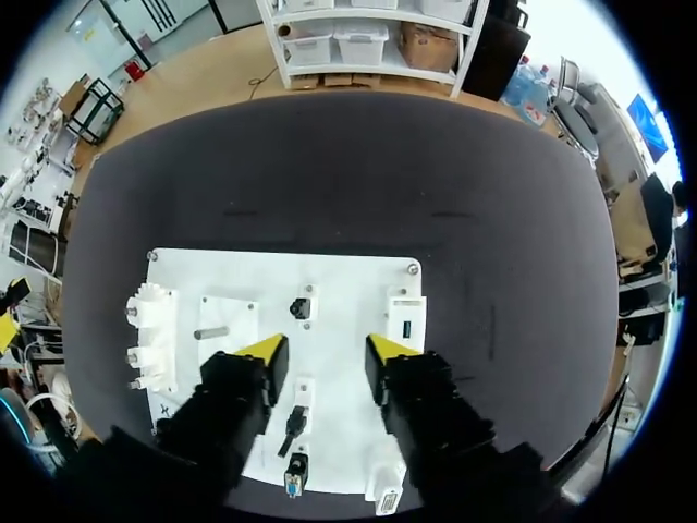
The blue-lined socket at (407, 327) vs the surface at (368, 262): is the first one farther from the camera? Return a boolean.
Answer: False
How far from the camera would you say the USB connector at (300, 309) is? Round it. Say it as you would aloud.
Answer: Fifteen centimetres.
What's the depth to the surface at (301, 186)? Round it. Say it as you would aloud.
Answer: Twenty-two centimetres.
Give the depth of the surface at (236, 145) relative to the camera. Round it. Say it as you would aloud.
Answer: Twenty-four centimetres.
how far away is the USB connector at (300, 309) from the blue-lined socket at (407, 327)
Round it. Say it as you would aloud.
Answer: Eight centimetres.
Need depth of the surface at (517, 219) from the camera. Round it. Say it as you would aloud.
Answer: Twenty centimetres.
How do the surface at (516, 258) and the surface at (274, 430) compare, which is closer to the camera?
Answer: The surface at (274, 430).
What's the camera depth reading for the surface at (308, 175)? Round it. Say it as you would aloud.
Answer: Twenty-three centimetres.
